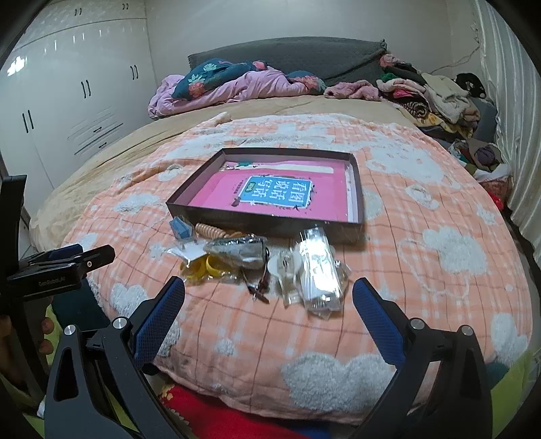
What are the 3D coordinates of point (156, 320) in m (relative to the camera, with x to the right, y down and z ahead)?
(-0.050, 0.044, 0.075)

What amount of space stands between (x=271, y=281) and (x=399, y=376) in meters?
0.209

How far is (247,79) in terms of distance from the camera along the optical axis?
1.320 m

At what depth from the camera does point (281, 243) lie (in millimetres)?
289

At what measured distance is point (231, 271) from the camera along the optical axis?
0.254 metres

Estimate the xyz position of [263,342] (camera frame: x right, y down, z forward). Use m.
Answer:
(-0.006, 0.127, 0.192)

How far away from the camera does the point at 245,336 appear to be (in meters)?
0.199

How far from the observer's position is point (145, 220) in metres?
0.347

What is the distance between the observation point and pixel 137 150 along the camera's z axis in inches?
31.29

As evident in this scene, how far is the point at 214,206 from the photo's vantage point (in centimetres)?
35.6

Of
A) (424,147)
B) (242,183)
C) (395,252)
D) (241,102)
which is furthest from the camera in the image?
(241,102)

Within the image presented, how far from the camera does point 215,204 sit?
36.2 centimetres

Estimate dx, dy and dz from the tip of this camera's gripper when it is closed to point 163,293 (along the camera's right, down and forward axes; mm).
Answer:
(-53, -1, -40)

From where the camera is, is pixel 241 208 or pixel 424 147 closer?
pixel 241 208

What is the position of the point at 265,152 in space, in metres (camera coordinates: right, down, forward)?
(-0.007, -0.158, 0.455)

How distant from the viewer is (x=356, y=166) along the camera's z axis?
35.3 centimetres

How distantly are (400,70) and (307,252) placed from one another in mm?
1966

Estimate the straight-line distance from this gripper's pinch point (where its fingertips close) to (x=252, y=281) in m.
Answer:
0.124

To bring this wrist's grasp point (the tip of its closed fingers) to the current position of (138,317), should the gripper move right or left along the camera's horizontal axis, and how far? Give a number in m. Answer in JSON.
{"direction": "left", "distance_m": 0.058}

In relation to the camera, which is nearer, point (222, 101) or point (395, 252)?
point (395, 252)

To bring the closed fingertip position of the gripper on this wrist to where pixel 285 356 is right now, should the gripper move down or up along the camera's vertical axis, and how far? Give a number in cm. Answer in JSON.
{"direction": "down", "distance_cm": 10.1}

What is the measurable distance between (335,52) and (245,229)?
6.994ft

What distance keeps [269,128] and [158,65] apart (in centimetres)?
273.7

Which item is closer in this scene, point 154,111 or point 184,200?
point 184,200

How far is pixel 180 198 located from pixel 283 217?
0.662 ft

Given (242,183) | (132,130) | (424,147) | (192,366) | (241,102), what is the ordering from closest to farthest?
(192,366) < (242,183) < (424,147) < (241,102) < (132,130)

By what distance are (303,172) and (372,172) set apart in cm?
15.4
